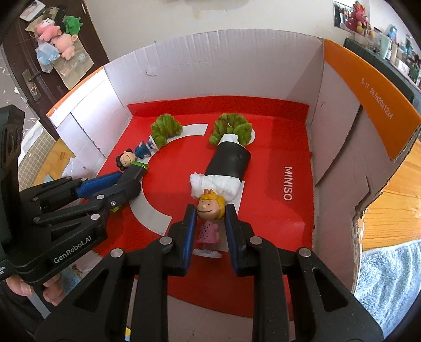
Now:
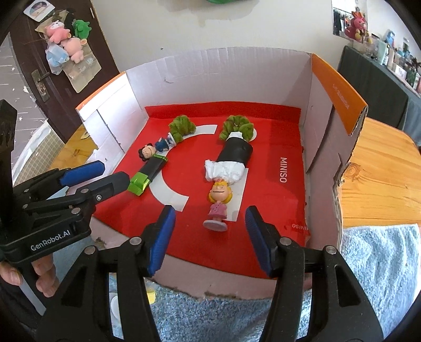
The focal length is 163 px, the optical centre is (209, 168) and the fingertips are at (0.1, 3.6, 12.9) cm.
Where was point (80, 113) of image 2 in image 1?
[52, 119]
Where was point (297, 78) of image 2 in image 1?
[306, 68]
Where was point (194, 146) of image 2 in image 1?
[179, 152]
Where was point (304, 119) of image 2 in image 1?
[312, 117]
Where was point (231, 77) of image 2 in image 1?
[224, 66]
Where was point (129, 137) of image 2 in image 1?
[110, 141]
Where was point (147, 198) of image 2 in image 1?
[125, 217]
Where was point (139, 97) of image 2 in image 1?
[119, 94]
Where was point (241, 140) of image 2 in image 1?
[236, 145]
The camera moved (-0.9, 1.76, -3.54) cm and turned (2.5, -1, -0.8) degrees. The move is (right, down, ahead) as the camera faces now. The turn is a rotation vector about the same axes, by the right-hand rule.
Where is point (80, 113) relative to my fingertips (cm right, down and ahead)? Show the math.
In image 1: (52, 119)
Lens distortion: too large to triangulate
Depth by eye ≈ 15.1 cm
Right of the camera ≈ -16.5 cm
Down from the camera ≈ -7.0 cm
Offset = (right, down, depth) − fingertips = (-16.5, -7.0, 15.1) − (0.1, 3.6, 12.9) = (-16.6, -10.6, 2.2) cm
Between the fingers? no
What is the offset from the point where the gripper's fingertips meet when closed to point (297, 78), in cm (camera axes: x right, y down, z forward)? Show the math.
In image 1: (306, 68)
Lens distortion: too large to triangulate
Depth by eye ≈ 15.2 cm
Right of the camera ≈ 10.6 cm
Down from the camera ≈ -10.7 cm
Offset = (right, down, depth) − fingertips = (10.6, -10.7, 15.2) − (0.1, 3.6, 12.9) = (10.5, -14.3, 2.3) cm
Between the fingers? no
